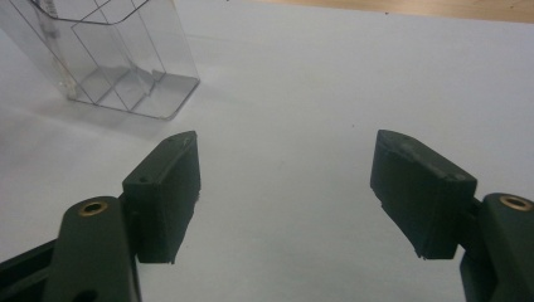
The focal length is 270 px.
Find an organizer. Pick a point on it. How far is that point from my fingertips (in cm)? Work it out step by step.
Where the fingertips would meet: pixel (288, 166), depth: about 11.2 cm
Organizer: pixel (106, 47), depth: about 18.2 cm
Forward = object depth - fingertip depth = 18.2 - 11.2 = 7.0 cm
Right of the fingertips: about -11.6 cm
Down from the fingertips: about -7.6 cm
Distance = sqrt(forward^2 + right^2 + down^2) = sqrt(7.0^2 + (-11.6)^2 + (-7.6)^2) = 15.5 cm
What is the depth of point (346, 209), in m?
0.170
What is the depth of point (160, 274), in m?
0.157
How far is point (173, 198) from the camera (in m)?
0.077
